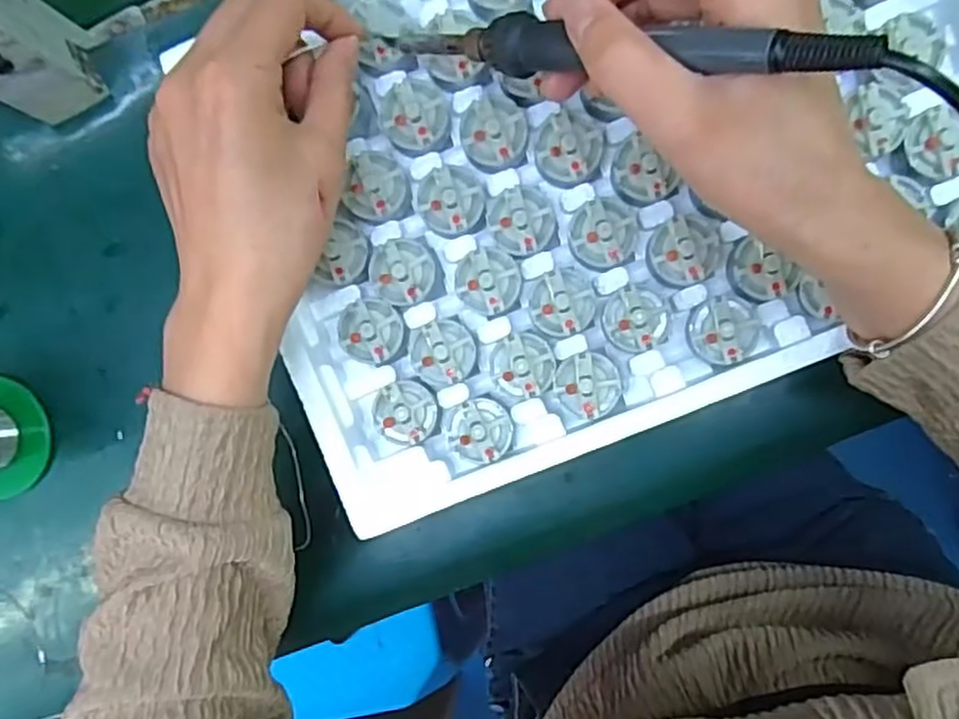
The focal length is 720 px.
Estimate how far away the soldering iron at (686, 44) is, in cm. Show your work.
Opposite edges: (379, 44), (887, 44)
True size across the view ≈ 18.8 cm
Size in pixels = 887 − 379 = 508 px
Depth = focal length × true size / size in pixels = 720 × 18.8 / 508 = 26.6 cm
